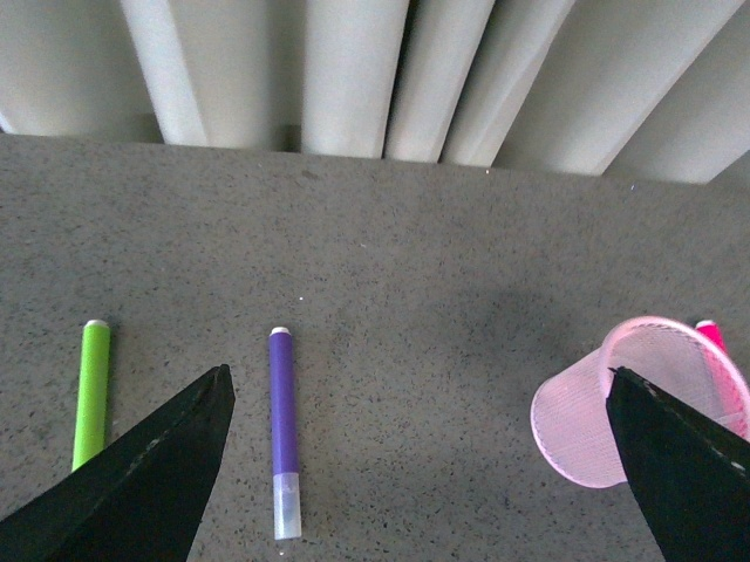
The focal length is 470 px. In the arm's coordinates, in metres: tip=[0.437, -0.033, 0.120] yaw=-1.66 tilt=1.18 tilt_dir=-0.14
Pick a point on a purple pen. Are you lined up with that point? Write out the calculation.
Purple pen: at (283, 423)
Where the gripper would land if lowered straight down: (335, 544)
Error right in the image ≈ -0.038 m
Error up in the image ≈ 0.066 m
Image right, in the arm's axes = (cos(yaw), sin(yaw)) = (cos(-1.66), sin(-1.66)) = (-0.089, -0.996)
Image up, in the arm's axes = (-sin(yaw), cos(yaw)) = (0.996, -0.089)
Move = error right × image right + error up × image up = -0.038 × (-0.089, -0.996) + 0.066 × (0.996, -0.089) = (0.069, 0.032) m
New position = tip + move = (0.437, -0.033) + (0.069, 0.032) = (0.506, -0.001) m
Length of the move = √(0.069² + 0.032²) = 0.076 m
Lined up (within 0.02 m)? 0.076 ≥ 0.02, so no
